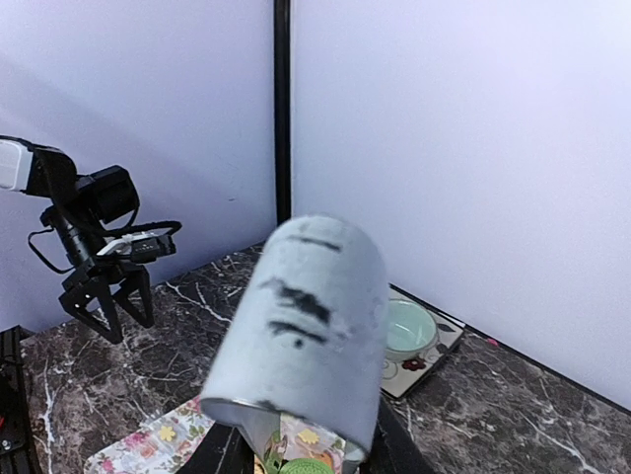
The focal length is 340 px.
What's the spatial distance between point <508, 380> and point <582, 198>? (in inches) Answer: The vector from point <508, 380> to point <582, 198> has a length of 12.2 in.
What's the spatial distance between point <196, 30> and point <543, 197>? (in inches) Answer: The vector from point <196, 30> to point <543, 197> has a length of 28.0 in.
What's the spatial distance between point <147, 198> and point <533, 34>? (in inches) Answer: The vector from point <147, 198> to point <533, 34> has a length of 30.0 in.
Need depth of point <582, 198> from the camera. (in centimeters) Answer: Point <582, 198> is at a depth of 38.2 cm.
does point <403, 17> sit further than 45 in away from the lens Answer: no
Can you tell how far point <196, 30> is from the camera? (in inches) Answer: Looking through the camera, point <196, 30> is about 22.9 in away.
